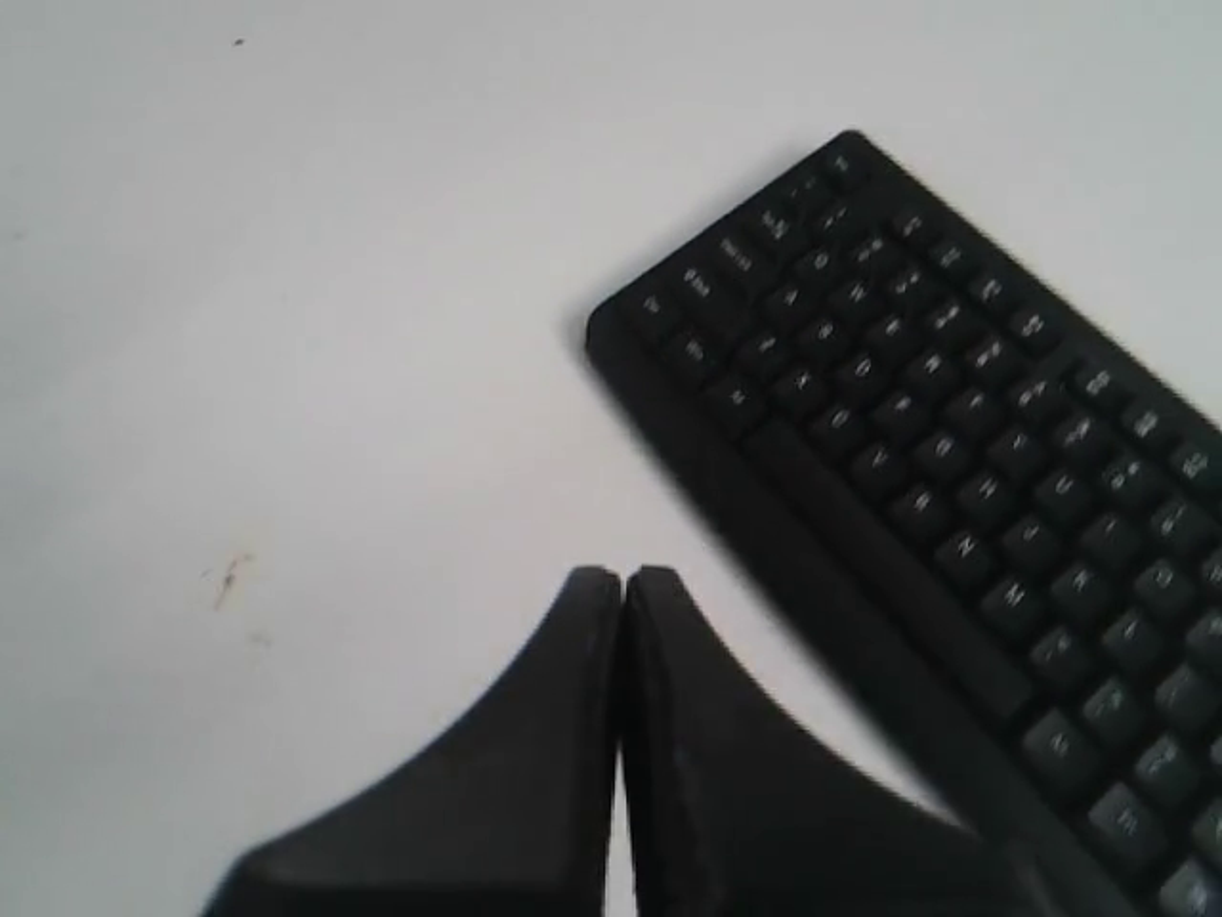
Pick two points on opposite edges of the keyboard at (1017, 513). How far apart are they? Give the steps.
Actual size ≈ 14.4 cm
Edges: (839, 673), (1161, 385)
Apparent size = √((1161 - 839)² + (673 - 385)²) = 432 px
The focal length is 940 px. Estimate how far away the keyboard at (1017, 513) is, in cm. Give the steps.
Distance = focal length × actual size / apparent size = 940 × 14.4 / 432 = 31.3 cm
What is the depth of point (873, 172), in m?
0.365
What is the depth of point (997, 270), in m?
0.340
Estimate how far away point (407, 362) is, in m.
0.359
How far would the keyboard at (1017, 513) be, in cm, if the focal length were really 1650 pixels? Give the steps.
Distance = focal length × actual size / apparent size = 1650 × 14.4 / 432 = 55.0 cm
